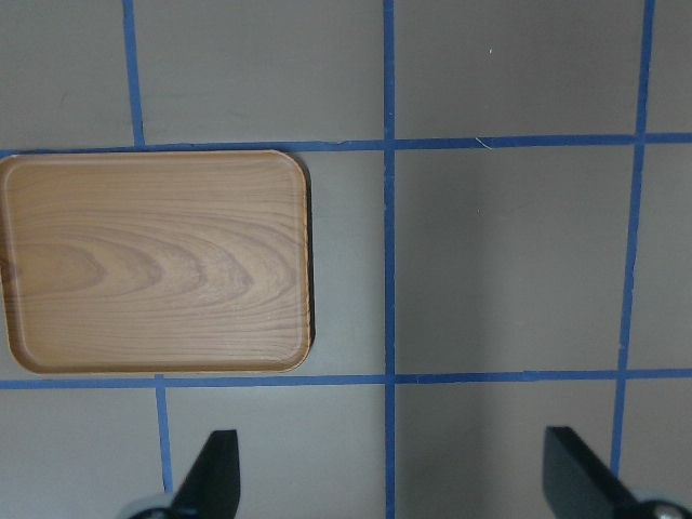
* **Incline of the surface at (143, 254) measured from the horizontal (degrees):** 0 deg
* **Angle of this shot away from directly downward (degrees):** 9 deg
